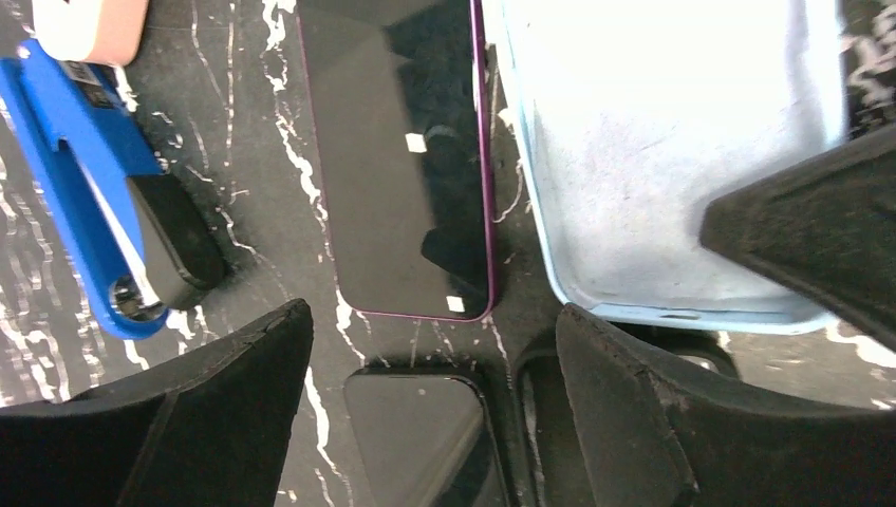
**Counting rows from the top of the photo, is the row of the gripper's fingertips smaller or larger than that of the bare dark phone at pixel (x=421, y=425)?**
smaller

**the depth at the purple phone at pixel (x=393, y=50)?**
roughly 16.9 cm

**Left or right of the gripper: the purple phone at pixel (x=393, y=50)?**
left

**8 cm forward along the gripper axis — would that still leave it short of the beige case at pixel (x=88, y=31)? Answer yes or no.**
yes

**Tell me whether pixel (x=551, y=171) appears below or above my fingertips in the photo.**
above

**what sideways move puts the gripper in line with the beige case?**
15.4 cm left

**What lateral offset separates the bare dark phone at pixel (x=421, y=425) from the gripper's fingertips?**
0.6 cm left

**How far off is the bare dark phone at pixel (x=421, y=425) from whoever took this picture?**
roughly 19.9 cm

